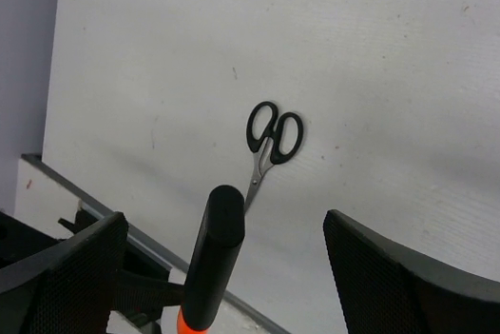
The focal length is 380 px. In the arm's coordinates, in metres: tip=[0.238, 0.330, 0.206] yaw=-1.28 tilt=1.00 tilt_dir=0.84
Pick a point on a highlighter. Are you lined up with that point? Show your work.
Highlighter: pixel (214, 254)
Where the gripper would land if lowered vertically: (378, 172)
Offset right in the picture ≈ 0.016 m, ignoring height (the point only appears left of the landing spot because of the viewpoint)
Offset up in the picture ≈ -0.008 m
Picture right, in the arm's axes = (cos(yaw), sin(yaw)) = (cos(-1.28), sin(-1.28)) = (0.287, -0.958)
Picture up, in the arm's axes = (-sin(yaw), cos(yaw)) = (0.958, 0.287)
Move = offset right × picture right + offset up × picture up = 0.016 × (0.287, -0.958) + (-0.008) × (0.958, 0.287) = (-0.003, -0.018) m
Target = tip + move = (0.238, 0.330) + (-0.003, -0.018) = (0.235, 0.312) m
Distance to move = √((-0.003)² + (-0.018)²) = 0.018 m
Lined up (within 0.02 m)? 0.018 < 0.02, so yes
